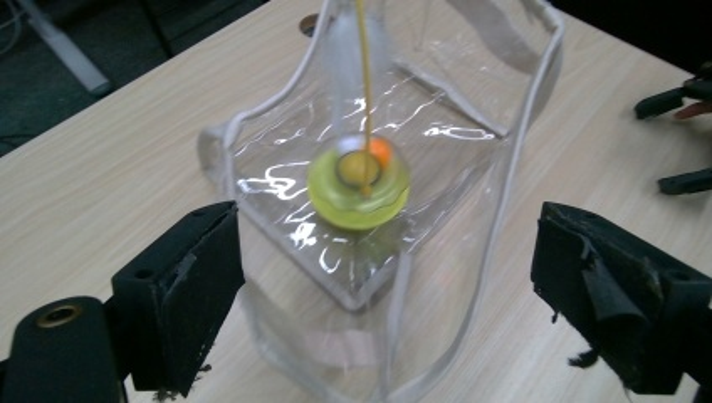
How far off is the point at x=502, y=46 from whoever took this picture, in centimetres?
Depth: 24.6 centimetres.
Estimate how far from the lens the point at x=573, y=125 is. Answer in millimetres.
It's about 404 millimetres away.
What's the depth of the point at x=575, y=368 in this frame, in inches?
Close to 11.2 inches.
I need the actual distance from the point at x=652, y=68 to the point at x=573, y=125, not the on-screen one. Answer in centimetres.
It's about 15.8 centimetres.
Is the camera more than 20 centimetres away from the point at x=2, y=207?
yes
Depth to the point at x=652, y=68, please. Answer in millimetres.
Estimated at 451 millimetres.
